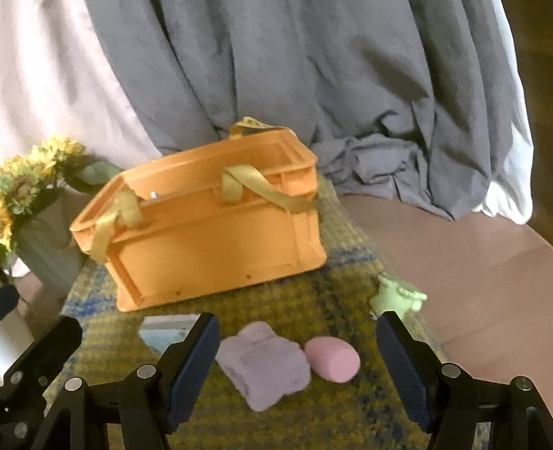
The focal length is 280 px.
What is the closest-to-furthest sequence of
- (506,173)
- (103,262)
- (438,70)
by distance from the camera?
(103,262), (438,70), (506,173)

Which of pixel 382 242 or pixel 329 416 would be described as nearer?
pixel 329 416

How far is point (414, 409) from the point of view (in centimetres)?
6.1

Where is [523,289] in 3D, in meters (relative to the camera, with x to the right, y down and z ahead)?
(0.312, 0.077, 0.236)

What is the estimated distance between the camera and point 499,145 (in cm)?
30.7

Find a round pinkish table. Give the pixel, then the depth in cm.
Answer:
[516, 292], 23.6 cm

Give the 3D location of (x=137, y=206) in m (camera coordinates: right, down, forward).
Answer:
(-0.138, -0.020, 0.248)

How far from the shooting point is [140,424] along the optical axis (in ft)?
0.163

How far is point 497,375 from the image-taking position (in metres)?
0.164

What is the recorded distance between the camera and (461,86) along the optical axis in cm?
28.2

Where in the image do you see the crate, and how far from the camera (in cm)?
(213, 238), 29.9 cm

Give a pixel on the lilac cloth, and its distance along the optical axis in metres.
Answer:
[264, 370], 0.181 metres

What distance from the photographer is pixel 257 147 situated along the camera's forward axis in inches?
16.26

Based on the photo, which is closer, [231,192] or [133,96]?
[231,192]

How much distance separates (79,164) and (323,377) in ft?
1.687

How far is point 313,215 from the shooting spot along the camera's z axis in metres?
0.325

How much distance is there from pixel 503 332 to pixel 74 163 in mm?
679

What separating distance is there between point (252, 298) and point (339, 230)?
0.168 m

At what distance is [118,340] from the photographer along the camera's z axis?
281 mm

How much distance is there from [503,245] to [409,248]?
0.162 meters
